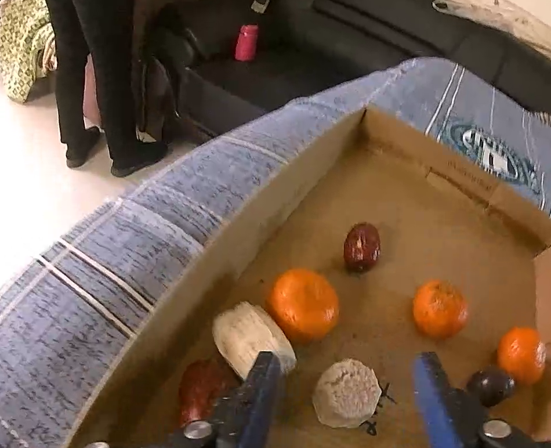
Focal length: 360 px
Question: Pick the farther one: pixel <93, 266> or pixel <320, 219>.
Answer: Pixel <320, 219>

Question: Could you check if pixel <392, 409> is closer to the camera than 0.076 meters? Reply YES or NO.
Answer: NO

Question: Locate a pale chunk and estimate the distance from the camera (m). Not visible? Then just say "can't see it".
Answer: <347, 392>, 0.131 meters

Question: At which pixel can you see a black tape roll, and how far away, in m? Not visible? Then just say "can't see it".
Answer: can't see it

